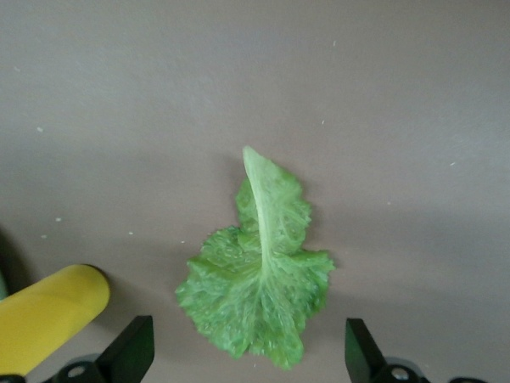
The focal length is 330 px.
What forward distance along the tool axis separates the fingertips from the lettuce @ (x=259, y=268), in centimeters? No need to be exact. Close to 9 centimeters.
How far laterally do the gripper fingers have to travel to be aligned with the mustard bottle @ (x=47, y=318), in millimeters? That's 134 millimeters left.
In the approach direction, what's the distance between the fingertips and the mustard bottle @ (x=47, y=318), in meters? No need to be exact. About 0.04 meters along the axis.
